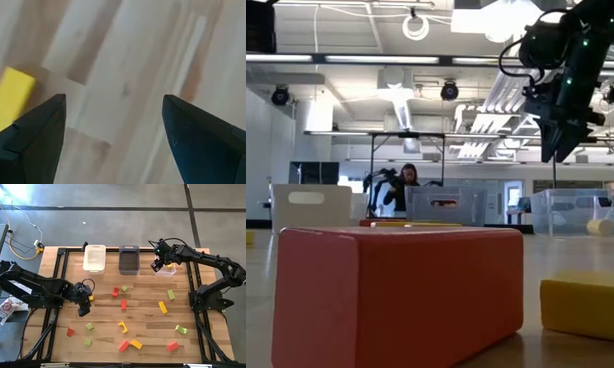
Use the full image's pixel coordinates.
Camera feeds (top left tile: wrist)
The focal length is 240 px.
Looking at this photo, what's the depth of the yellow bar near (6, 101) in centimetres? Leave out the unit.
19.7
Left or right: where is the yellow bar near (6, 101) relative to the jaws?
left
